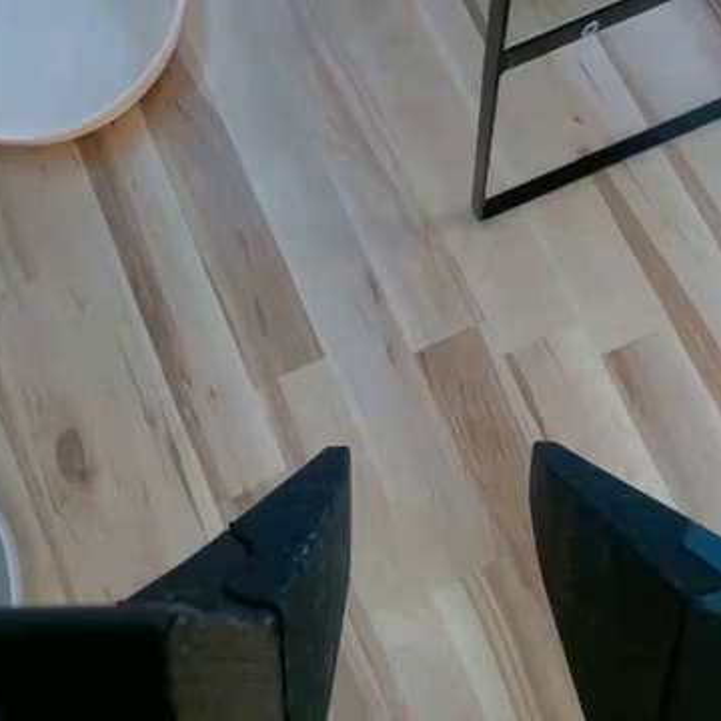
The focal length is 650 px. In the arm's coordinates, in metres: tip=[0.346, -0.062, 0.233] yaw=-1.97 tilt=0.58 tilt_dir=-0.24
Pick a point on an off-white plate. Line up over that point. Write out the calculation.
Off-white plate: pixel (25, 71)
Spot straight below the gripper: (450, 491)
Offset right in the picture: about -0.260 m
Offset up in the picture: about 0.258 m
Picture right, in the arm's axes = (cos(yaw), sin(yaw)) = (cos(-1.97), sin(-1.97)) = (-0.389, -0.921)
Picture up, in the arm's axes = (-sin(yaw), cos(yaw)) = (0.921, -0.389)
Move = offset right * picture right + offset up * picture up = -0.260 * (-0.389, -0.921) + 0.258 * (0.921, -0.389) = (0.339, 0.139) m
Target = tip + move = (0.346, -0.062) + (0.339, 0.139) = (0.685, 0.077) m
Distance to move = sqrt(0.339^2 + 0.139^2) = 0.366 m
Lined up before moving (within 0.02 m)? 0.366 >= 0.02, so no
